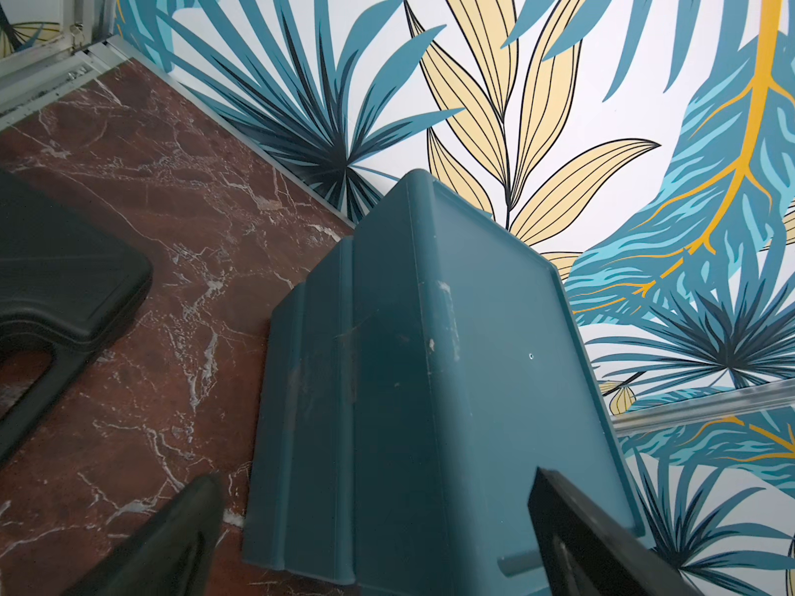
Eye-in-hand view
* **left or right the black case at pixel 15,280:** left
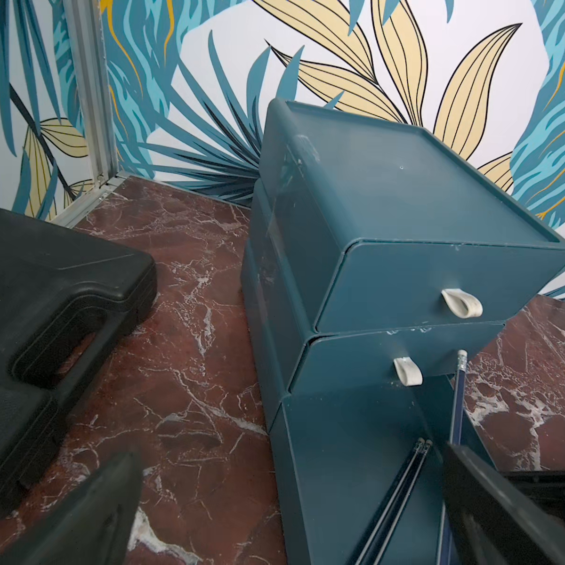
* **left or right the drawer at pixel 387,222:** right
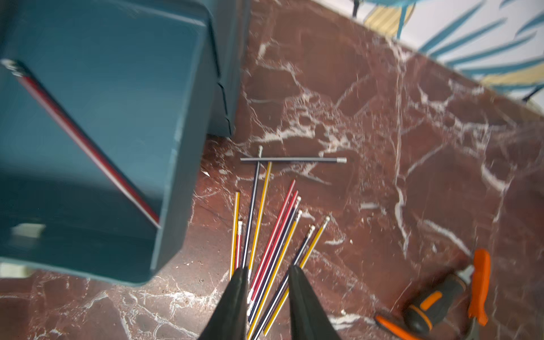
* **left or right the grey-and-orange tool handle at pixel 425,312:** right
